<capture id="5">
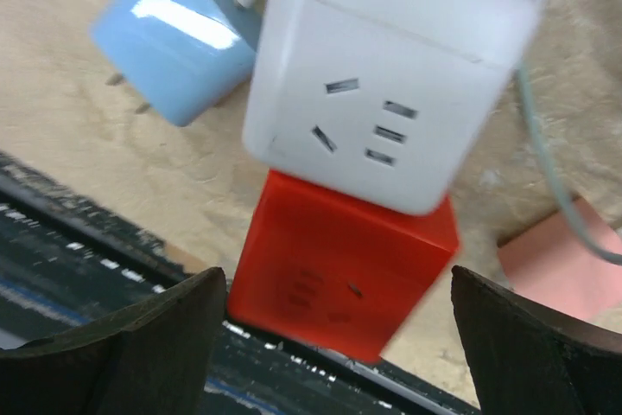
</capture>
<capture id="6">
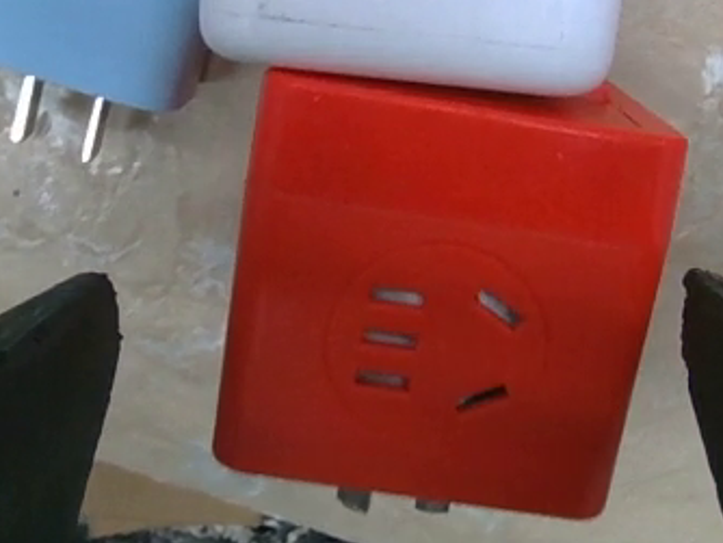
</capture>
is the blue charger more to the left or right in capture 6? left
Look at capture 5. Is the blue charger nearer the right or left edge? left
